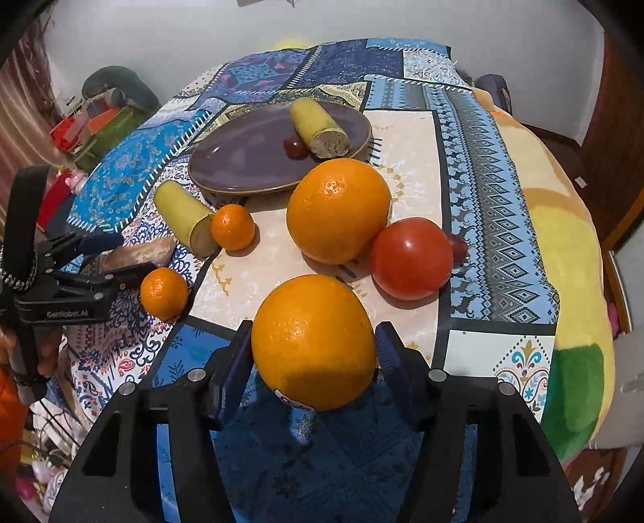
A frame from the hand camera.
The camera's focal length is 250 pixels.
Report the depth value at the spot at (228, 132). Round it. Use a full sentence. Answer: The depth at the spot at (228, 132) is 10 inches.
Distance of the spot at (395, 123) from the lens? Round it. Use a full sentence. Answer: The spot at (395, 123) appears at a camera distance of 9 inches.
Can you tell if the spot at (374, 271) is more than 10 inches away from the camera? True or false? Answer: False
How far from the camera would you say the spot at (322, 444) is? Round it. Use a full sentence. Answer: The spot at (322, 444) has a depth from the camera of 4 inches.
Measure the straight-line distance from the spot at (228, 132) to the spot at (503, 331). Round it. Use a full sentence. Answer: The real-world distance between the spot at (228, 132) and the spot at (503, 331) is approximately 13 inches.
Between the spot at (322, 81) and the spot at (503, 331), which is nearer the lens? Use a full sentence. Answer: For the spot at (503, 331) versus the spot at (322, 81), closer to the camera is the spot at (503, 331).
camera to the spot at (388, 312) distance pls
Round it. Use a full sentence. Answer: From where the picture was taken, the spot at (388, 312) is about 6 inches away.
